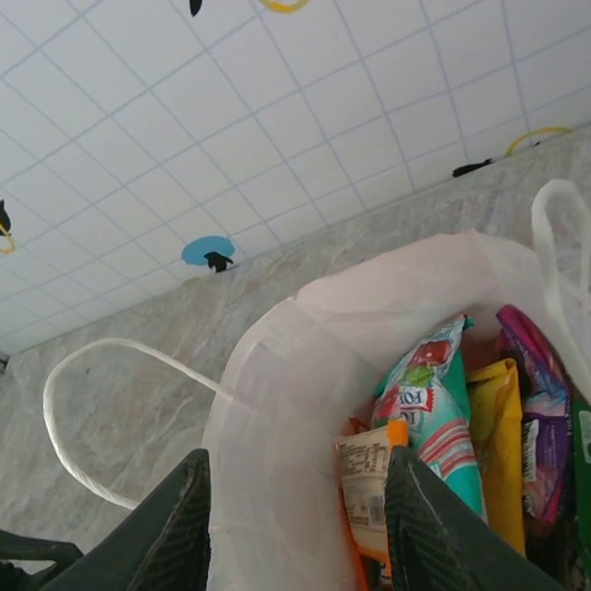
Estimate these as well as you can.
(1) Copying the photo's arrangement of the packet at column 365, row 452 and the purple pouch at column 546, row 384 onto a shelf, which side would the purple pouch at column 546, row 384 occupy, left or right? Return JSON.
Solution: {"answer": "right"}
(2) Consider two statements: the packet at column 365, row 452 is to the right of the purple pouch at column 546, row 384, and the packet at column 365, row 452 is to the left of the purple pouch at column 546, row 384. Which statement fails, the first claim or the second claim? Return JSON.
Solution: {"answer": "the first claim"}
